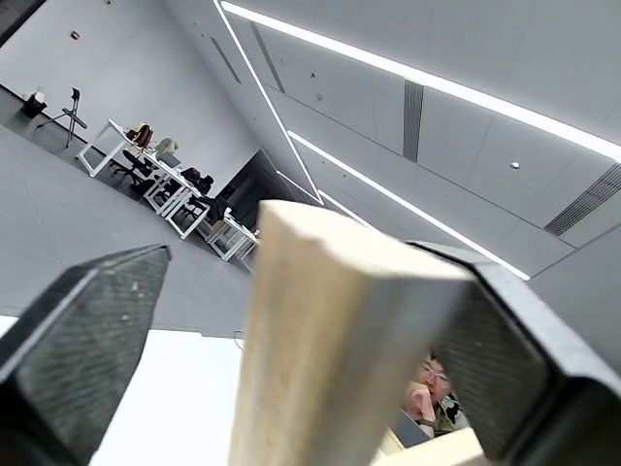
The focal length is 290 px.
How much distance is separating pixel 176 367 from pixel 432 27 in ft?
7.690

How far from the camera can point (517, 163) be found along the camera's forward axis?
227.1 cm

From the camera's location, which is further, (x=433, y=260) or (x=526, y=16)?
(x=526, y=16)

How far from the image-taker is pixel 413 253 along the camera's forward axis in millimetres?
74

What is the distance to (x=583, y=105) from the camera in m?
1.651

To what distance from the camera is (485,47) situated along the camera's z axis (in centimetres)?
176.8

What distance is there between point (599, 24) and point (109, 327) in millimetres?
2184

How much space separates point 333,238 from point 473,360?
0.045 meters

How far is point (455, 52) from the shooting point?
1903mm

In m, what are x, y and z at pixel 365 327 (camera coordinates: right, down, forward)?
(0.012, 0.017, 0.058)

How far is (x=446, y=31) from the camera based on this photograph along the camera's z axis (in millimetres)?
1838

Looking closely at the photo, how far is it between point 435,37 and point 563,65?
74.9 cm

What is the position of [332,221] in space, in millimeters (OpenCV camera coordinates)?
(8, -7, 87)

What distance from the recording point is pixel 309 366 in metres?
0.067

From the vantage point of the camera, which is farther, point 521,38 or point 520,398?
point 521,38

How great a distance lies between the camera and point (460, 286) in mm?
68

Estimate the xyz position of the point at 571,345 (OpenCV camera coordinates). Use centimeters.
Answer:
(5.0, 1.9, 5.5)

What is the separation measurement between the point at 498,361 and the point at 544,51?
225.7 cm

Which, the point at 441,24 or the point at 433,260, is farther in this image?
the point at 441,24

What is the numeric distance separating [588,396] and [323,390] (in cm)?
4.7

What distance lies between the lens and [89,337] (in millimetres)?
67
